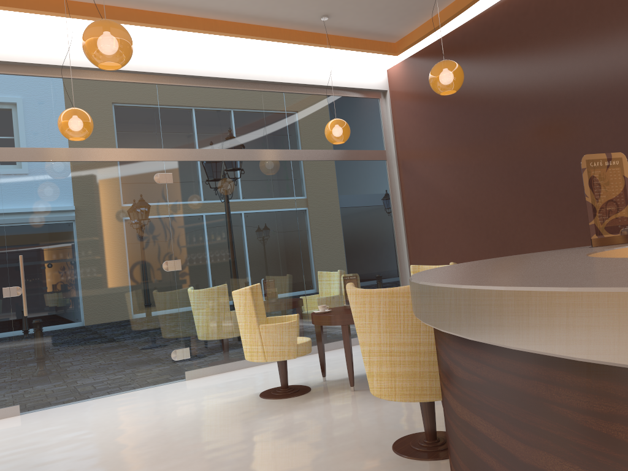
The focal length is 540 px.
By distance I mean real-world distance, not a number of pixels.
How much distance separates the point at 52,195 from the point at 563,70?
208 inches

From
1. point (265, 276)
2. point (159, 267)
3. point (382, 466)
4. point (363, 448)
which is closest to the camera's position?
point (382, 466)

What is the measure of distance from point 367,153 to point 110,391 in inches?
176

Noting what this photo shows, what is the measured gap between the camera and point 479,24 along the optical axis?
629 centimetres

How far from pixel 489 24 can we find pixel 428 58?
3.50 ft

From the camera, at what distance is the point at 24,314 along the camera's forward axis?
17.5 ft

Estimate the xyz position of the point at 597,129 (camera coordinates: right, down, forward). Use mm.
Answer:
(2607, -978, 5000)

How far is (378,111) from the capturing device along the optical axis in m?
7.82

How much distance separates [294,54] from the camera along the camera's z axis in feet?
23.3

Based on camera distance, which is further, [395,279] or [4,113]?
[395,279]

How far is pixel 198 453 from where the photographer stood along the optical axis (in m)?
3.58

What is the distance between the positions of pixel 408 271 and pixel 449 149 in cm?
184

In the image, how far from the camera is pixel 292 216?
6970 millimetres

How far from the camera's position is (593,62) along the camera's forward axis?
4977mm

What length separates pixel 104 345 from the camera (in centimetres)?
572

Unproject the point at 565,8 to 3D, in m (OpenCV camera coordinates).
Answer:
(2.41, -2.18, 5.22)

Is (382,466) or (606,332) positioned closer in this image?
(606,332)

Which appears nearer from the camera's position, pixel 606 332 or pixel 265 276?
pixel 606 332

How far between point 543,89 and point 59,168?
5.06 m

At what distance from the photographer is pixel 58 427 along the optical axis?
15.3 ft

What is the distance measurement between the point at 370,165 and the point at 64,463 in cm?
533

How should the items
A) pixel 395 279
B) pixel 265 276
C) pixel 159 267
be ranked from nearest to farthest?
pixel 159 267 → pixel 265 276 → pixel 395 279

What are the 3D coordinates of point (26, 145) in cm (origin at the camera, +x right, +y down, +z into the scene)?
(-293, -92, 554)
